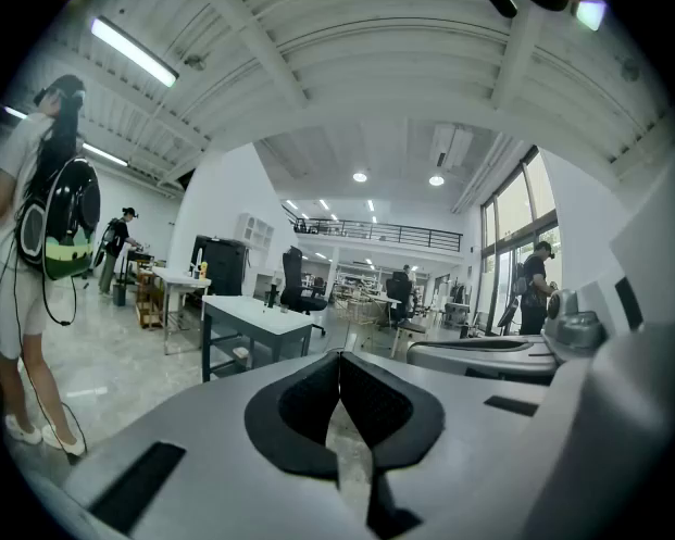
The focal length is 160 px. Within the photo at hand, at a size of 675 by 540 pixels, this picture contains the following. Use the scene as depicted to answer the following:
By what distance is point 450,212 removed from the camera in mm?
6146

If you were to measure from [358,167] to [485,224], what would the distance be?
558.7 centimetres

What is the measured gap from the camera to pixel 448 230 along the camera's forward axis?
240.81 inches

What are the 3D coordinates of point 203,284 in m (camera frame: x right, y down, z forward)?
(-1.407, 0.145, 1.450)

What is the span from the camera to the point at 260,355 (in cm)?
105.0

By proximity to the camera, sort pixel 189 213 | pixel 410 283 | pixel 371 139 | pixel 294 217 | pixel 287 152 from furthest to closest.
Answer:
pixel 294 217 → pixel 287 152 → pixel 371 139 → pixel 410 283 → pixel 189 213

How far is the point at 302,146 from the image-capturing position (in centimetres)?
591.3

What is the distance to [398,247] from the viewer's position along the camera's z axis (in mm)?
6336

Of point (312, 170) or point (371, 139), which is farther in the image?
point (312, 170)

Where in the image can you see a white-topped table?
(250, 313)

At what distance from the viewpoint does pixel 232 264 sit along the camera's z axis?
6.688 ft

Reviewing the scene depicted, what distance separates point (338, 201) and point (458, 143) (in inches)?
217.36

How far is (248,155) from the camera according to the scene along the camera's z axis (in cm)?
310.4

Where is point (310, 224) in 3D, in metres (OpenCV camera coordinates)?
(-1.403, -2.368, 8.264)

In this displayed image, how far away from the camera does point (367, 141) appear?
5.125 metres

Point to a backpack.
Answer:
(50, 223)

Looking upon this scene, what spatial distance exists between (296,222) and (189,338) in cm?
756.5

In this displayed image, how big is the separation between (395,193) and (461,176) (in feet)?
9.036

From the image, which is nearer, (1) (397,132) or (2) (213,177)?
(2) (213,177)
